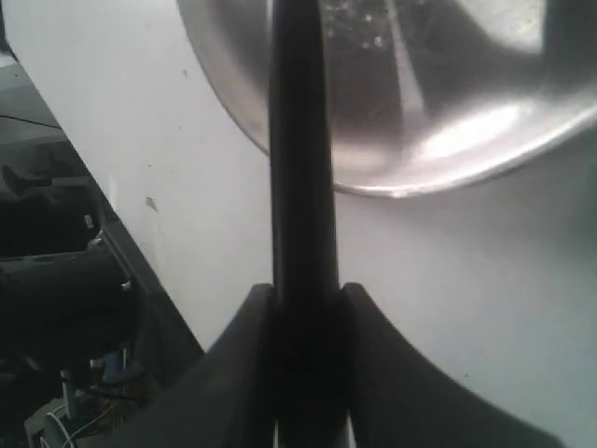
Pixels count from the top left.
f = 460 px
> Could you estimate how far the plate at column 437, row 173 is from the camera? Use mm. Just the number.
138
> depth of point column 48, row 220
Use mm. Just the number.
2390
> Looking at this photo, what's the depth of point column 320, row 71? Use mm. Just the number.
112
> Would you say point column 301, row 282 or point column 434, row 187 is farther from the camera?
point column 434, row 187
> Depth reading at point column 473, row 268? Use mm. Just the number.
151
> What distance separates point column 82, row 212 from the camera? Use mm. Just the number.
2467
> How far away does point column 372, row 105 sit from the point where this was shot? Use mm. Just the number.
168
